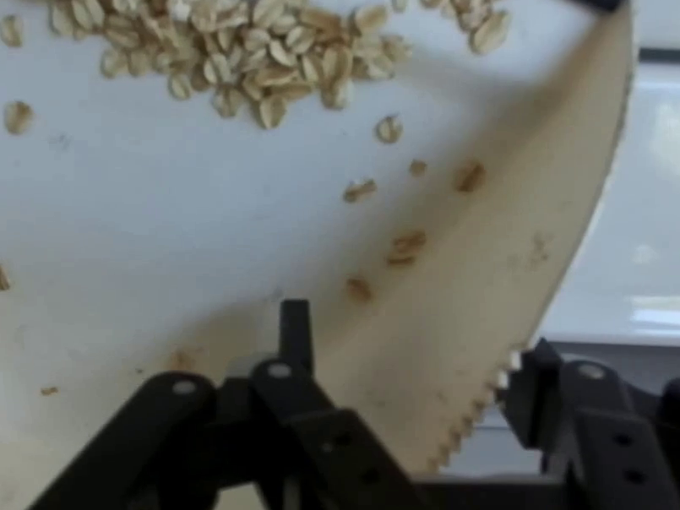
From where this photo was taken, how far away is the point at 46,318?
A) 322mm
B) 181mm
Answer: B) 181mm
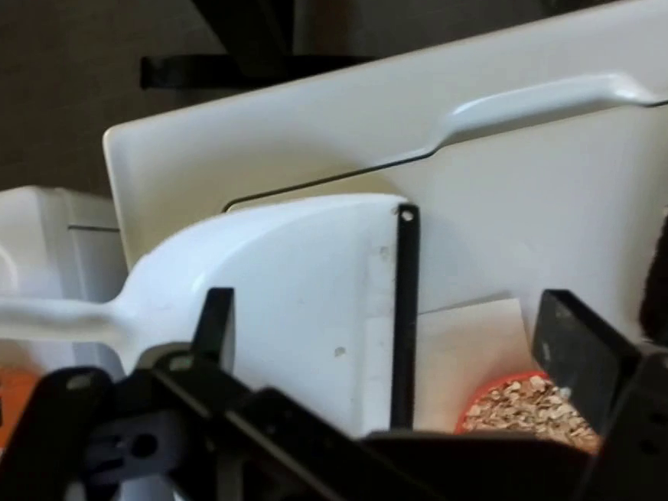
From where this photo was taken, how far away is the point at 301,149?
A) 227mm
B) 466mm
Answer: B) 466mm
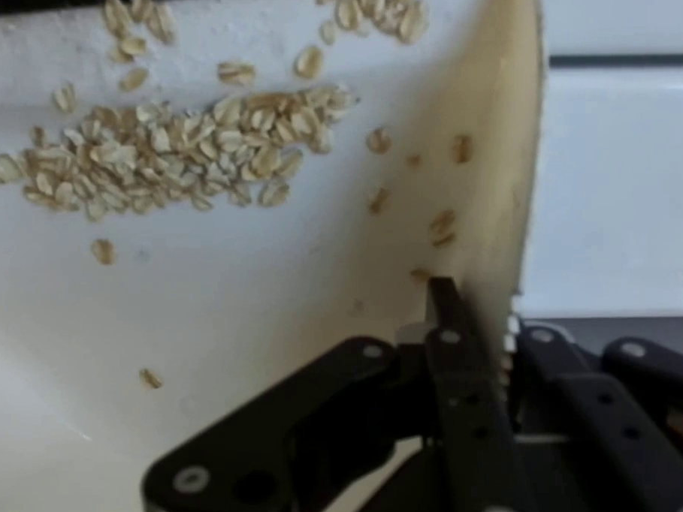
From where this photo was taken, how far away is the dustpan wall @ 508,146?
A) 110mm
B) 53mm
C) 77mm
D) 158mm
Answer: D) 158mm
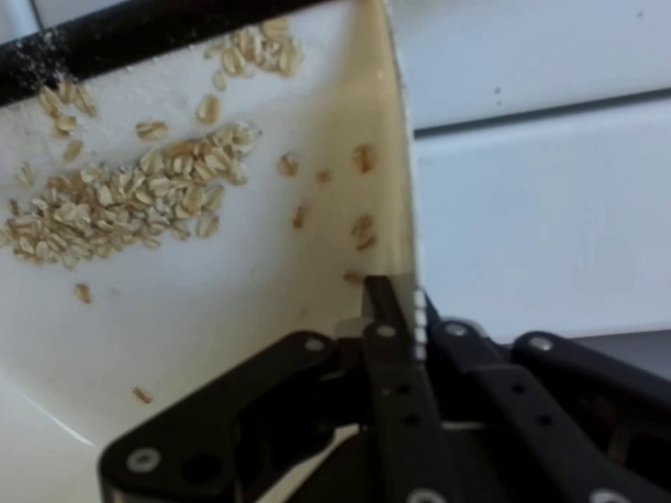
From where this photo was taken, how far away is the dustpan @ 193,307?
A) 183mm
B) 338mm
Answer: A) 183mm
